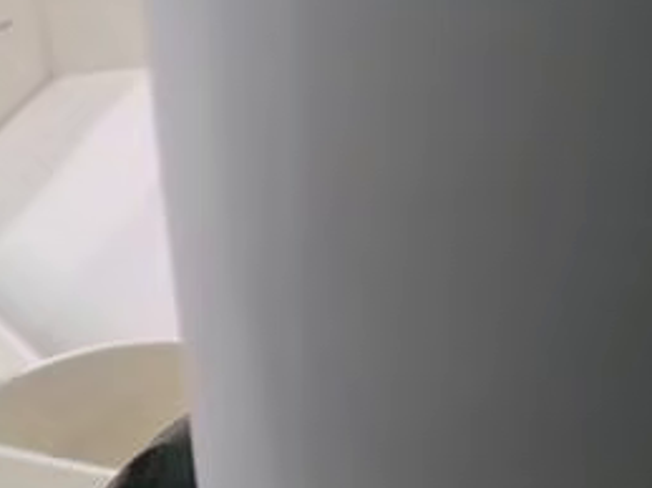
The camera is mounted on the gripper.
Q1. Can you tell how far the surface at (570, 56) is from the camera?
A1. Close to 1.6 inches.

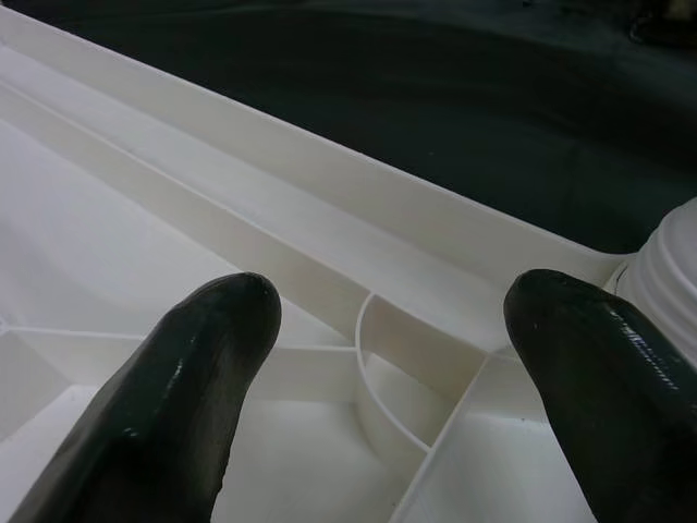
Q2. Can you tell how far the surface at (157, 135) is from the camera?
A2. Close to 9.8 inches.

